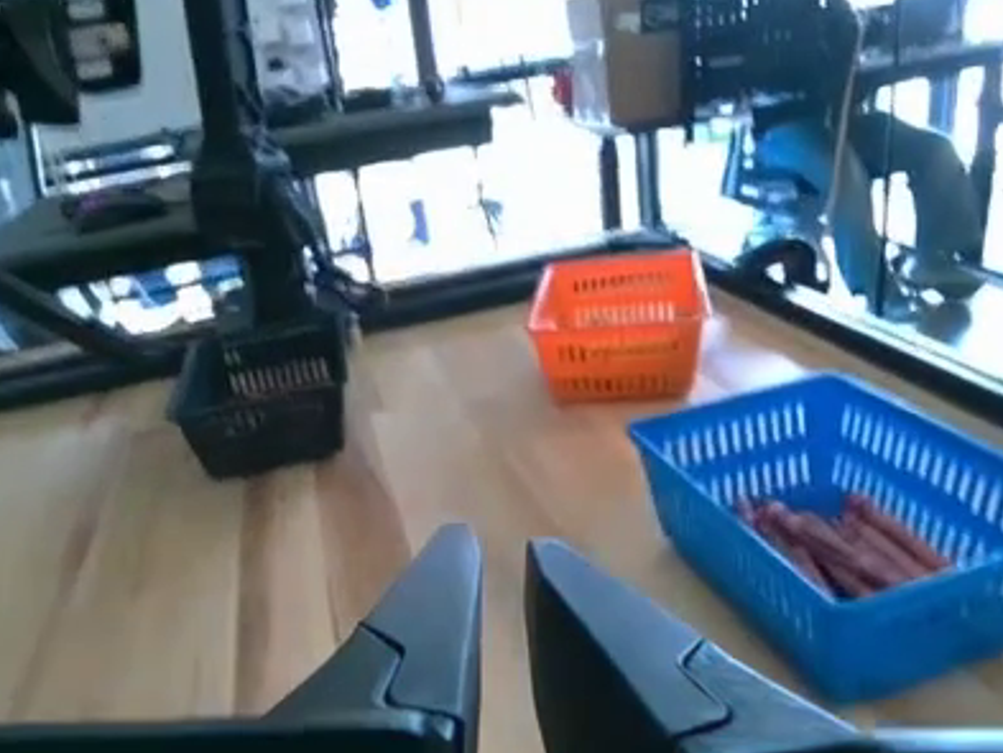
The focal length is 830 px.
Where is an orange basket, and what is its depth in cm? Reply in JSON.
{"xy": [606, 292], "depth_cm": 63.9}
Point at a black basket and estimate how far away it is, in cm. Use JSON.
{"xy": [253, 419], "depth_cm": 50.4}
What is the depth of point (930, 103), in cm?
291.2
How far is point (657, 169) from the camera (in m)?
3.425
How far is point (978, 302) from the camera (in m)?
2.775
